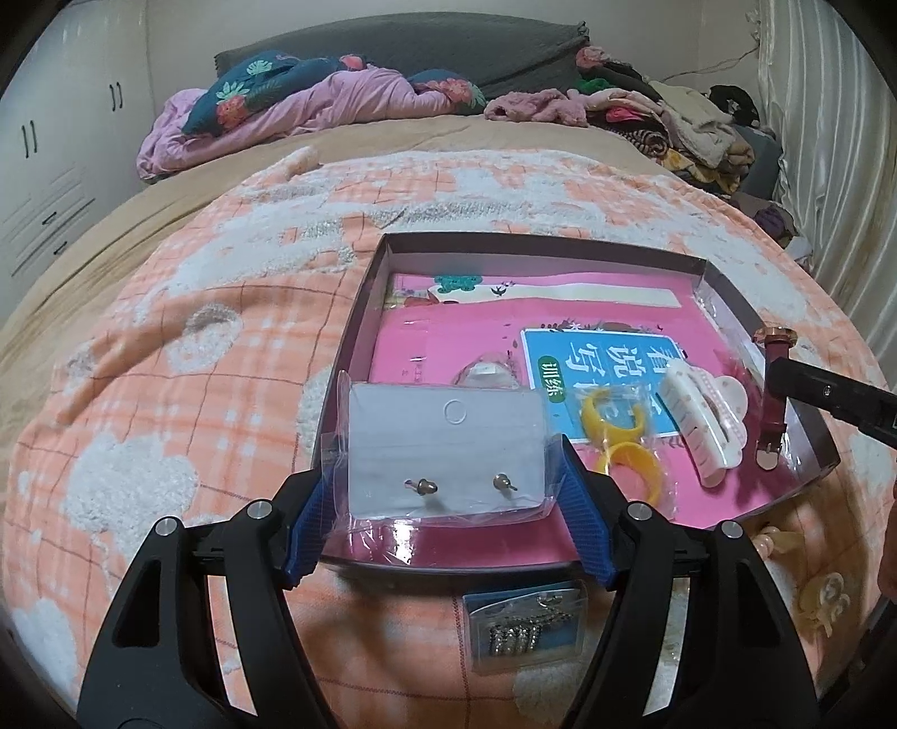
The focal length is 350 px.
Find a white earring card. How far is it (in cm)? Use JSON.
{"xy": [475, 444], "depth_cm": 9.8}
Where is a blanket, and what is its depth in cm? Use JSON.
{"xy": [371, 95], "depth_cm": 100.1}
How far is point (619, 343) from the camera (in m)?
0.216
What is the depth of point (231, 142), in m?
0.929
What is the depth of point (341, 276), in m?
0.265
